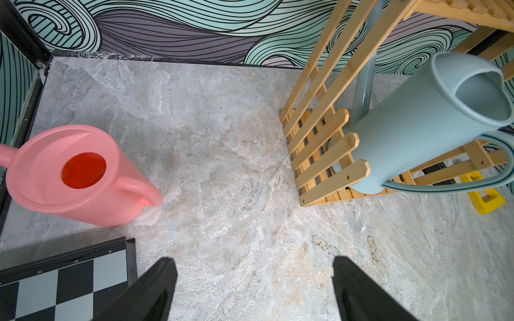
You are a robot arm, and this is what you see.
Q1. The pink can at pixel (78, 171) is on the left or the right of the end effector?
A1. left

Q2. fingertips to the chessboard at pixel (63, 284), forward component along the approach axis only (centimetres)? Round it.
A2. 7

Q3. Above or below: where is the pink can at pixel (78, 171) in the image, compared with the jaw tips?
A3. Above.

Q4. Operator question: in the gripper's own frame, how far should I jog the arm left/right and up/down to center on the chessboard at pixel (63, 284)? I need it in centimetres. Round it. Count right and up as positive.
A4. -22, -13

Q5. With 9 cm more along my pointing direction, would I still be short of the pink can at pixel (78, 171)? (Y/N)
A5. Y.

